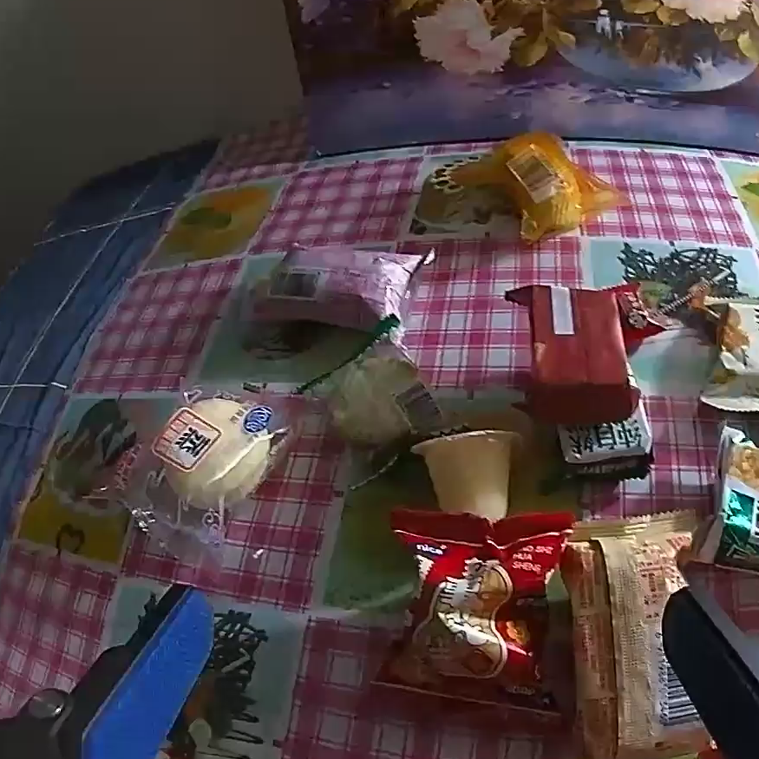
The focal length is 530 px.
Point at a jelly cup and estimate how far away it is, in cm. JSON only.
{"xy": [472, 471], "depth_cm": 21.7}
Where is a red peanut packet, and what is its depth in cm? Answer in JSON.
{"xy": [480, 614], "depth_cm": 18.2}
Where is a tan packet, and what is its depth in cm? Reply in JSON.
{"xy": [619, 640], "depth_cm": 16.6}
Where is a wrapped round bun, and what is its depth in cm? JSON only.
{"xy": [216, 449], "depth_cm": 23.8}
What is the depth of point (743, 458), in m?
0.198
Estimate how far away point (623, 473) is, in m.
0.227
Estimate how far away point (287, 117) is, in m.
0.508
